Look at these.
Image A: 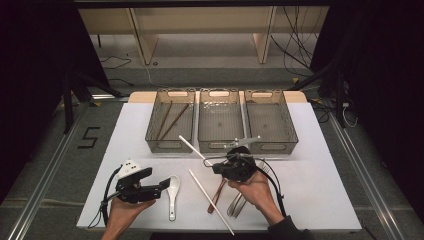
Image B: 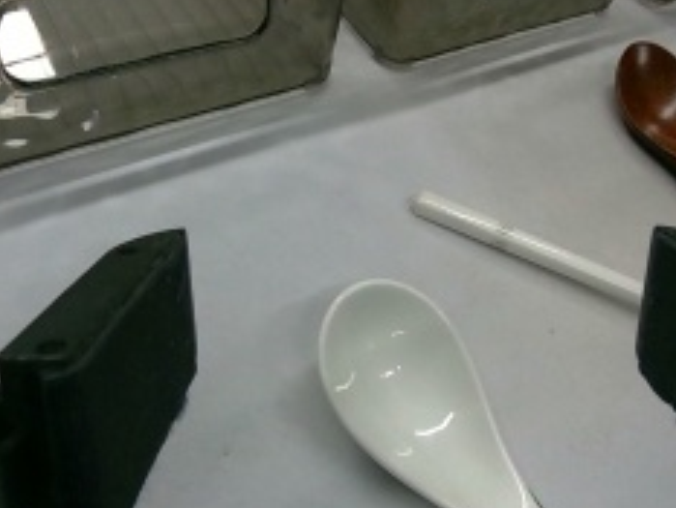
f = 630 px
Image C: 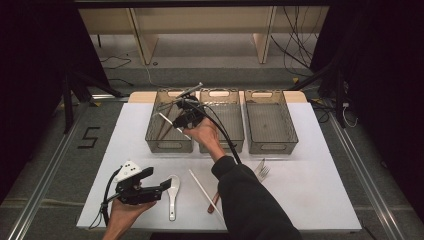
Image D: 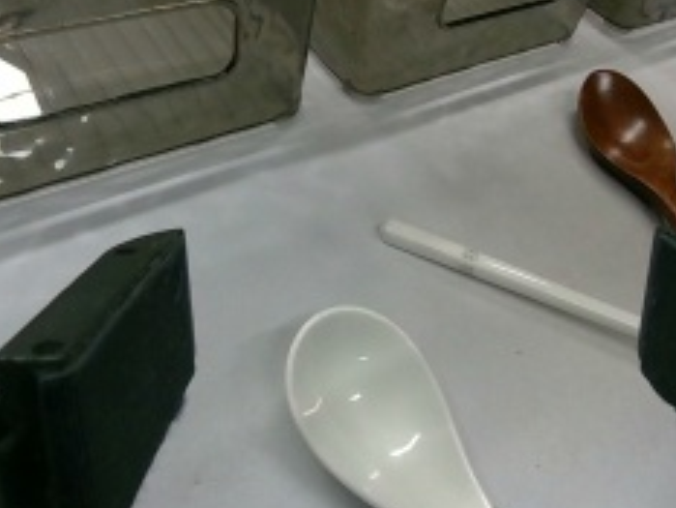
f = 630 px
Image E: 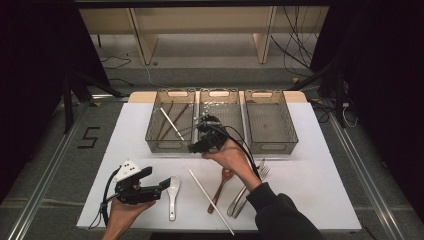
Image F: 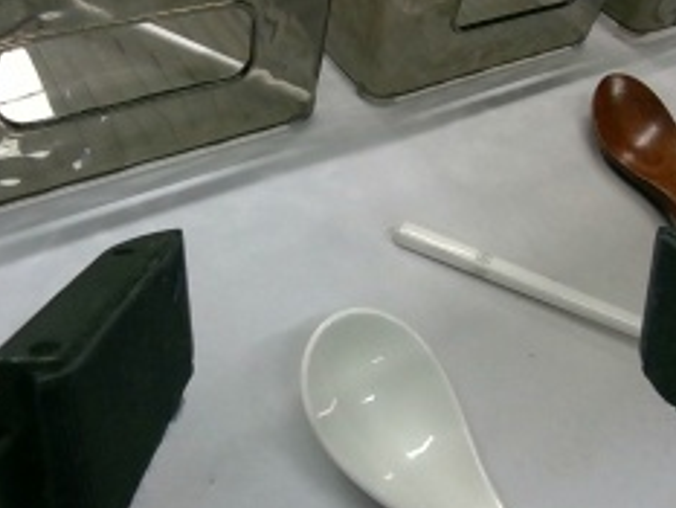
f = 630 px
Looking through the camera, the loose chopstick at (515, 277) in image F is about 22 cm away.
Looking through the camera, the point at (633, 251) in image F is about 24 cm away.
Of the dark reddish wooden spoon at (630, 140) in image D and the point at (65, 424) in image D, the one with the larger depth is the dark reddish wooden spoon at (630, 140) in image D.
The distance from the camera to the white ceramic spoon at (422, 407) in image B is 17 cm.
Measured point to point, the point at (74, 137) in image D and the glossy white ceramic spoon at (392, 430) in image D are 14 cm apart.
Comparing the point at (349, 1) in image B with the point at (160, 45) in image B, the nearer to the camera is the point at (160, 45) in image B.
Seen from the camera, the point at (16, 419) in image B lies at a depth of 7 cm.
